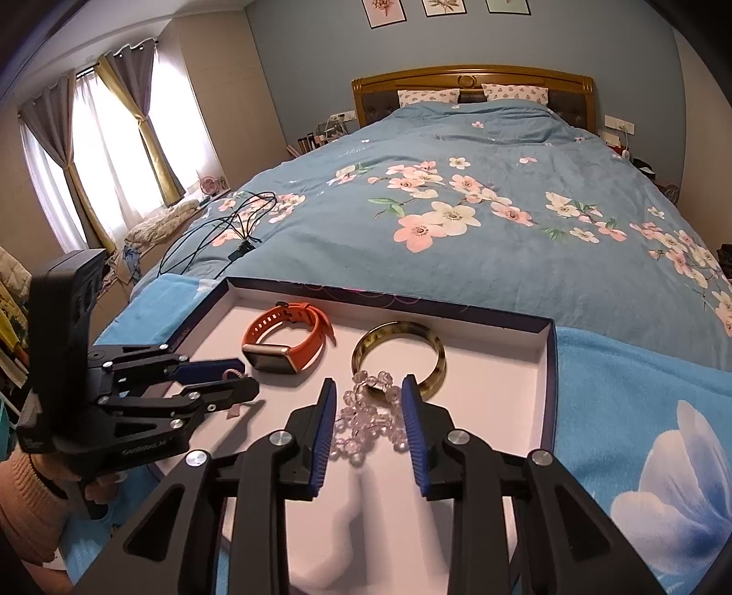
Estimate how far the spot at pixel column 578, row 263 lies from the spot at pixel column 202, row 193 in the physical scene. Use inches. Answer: 105.2 in
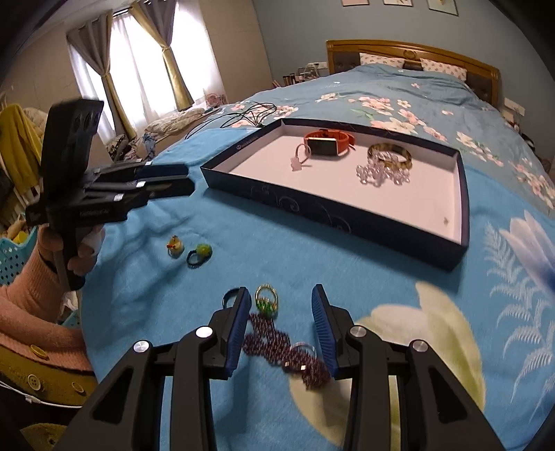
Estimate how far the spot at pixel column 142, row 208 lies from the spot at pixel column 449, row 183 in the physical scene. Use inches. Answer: 16.8 in
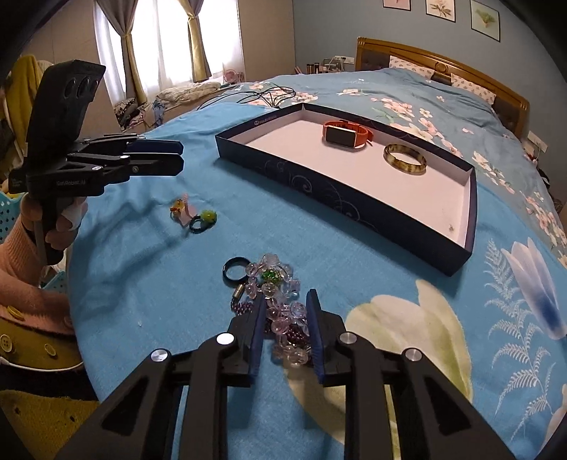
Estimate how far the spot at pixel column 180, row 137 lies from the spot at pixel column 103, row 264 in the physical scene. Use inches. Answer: 10.3 in
